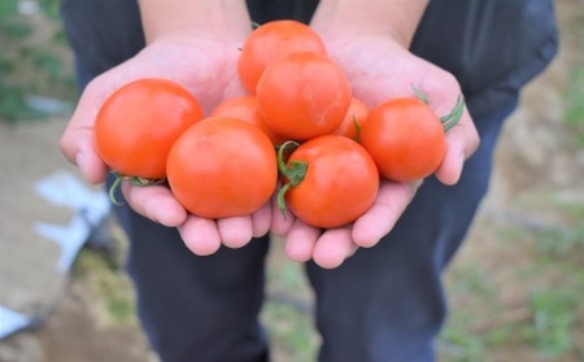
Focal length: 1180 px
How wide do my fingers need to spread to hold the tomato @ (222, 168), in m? 0.061
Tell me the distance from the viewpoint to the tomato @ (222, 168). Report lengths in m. 0.663
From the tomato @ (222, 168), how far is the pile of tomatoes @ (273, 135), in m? 0.065
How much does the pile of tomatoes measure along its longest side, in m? 0.203
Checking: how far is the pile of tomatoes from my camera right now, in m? 0.718
